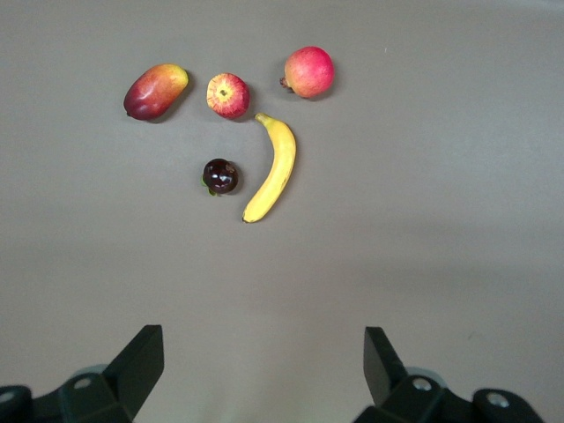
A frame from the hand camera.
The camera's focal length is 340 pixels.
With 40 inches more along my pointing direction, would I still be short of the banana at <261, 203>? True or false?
false
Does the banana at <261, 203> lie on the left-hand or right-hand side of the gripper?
left
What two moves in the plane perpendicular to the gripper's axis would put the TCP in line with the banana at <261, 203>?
1.2 inches to the left, 1.8 inches up
